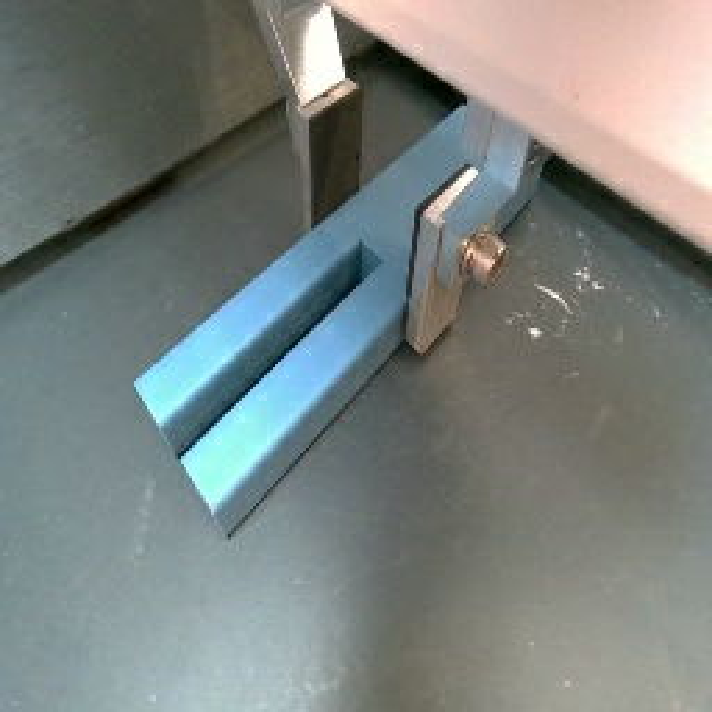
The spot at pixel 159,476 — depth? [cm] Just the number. 12.4
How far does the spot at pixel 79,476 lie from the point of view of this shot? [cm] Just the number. 12.4
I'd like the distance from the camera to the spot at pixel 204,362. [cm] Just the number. 12.6
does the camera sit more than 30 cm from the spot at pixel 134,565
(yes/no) no
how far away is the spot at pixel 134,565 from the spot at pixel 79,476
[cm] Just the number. 2.9
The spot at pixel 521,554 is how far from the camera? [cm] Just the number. 11.3
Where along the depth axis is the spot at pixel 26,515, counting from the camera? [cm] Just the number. 11.9
